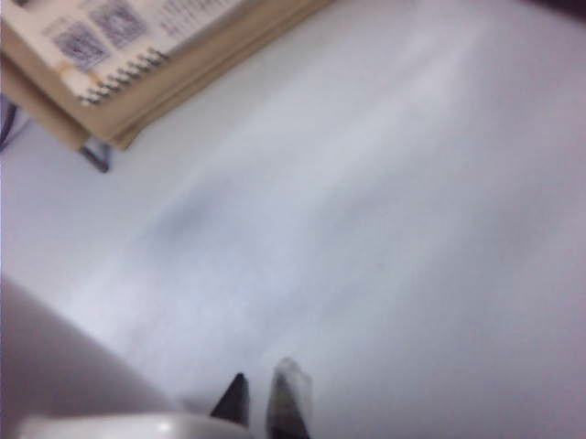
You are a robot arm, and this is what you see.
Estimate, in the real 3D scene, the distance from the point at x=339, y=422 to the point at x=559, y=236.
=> 3.5 inches.
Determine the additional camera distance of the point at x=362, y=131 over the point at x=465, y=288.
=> 1.6 inches.
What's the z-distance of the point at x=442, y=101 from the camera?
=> 6.4 inches.
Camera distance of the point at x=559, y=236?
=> 5.0 inches.
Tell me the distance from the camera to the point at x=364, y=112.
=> 6.9 inches.
